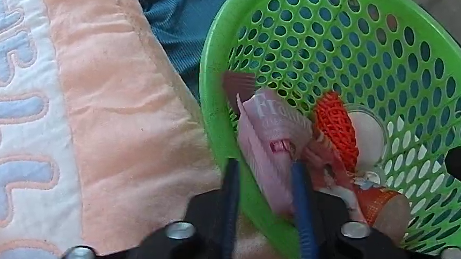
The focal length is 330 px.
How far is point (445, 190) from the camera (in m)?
0.27
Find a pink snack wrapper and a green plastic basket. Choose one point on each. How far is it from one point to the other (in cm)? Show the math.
Pink snack wrapper: pixel (273, 131), depth ≈ 15.0 cm
Green plastic basket: pixel (315, 29), depth ≈ 33.3 cm
Difference in the image plane ≈ 9.3 cm
Depth difference = 33.3 - 15.0 = 18.3 cm
Total distance = √(difference in the image plane² + depth difference²) = √(9.3² + 18.3²) = 20.5 cm
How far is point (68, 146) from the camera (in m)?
0.17
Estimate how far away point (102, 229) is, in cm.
14.7
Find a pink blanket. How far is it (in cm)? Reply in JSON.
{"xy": [56, 97], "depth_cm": 17.9}
